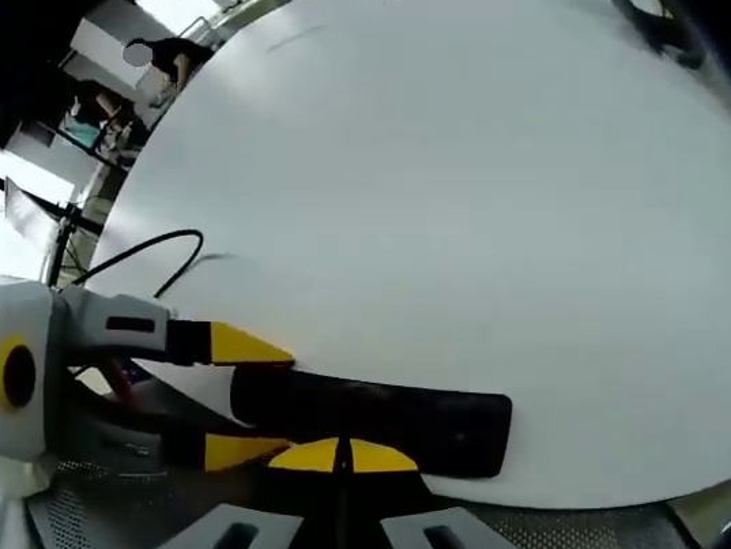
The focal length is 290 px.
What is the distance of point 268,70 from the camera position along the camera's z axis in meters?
0.349

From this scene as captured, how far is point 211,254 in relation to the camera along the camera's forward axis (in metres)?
0.226

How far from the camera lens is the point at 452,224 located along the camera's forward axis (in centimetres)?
15.2

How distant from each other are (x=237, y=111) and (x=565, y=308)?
1.391 feet

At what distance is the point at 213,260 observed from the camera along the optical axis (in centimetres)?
22.3

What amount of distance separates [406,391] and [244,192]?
215 mm

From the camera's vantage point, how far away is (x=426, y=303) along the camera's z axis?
0.142 meters

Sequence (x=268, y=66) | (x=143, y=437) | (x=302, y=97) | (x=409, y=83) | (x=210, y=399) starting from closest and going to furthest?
(x=143, y=437) < (x=210, y=399) < (x=409, y=83) < (x=302, y=97) < (x=268, y=66)

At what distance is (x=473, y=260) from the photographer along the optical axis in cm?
14.0

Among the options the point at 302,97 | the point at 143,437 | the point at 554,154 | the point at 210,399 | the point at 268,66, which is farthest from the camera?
the point at 268,66

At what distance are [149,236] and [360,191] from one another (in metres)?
0.317

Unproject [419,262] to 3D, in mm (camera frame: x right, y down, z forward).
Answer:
(29, -7, 151)

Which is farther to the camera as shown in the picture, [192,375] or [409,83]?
[409,83]

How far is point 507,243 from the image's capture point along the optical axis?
136 mm

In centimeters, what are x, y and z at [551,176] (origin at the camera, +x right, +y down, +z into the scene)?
(11.1, -6.0, 13.7)

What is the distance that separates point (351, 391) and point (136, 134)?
238.2 centimetres

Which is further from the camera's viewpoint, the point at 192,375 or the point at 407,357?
the point at 192,375

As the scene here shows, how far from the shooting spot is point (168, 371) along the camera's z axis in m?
0.200

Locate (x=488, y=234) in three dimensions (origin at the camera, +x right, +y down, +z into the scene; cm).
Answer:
(6.5, -2.2, 14.2)

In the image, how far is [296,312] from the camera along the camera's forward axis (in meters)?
0.170

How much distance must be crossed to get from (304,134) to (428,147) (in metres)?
0.120

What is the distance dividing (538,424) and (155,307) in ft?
0.624

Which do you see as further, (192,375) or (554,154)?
(192,375)
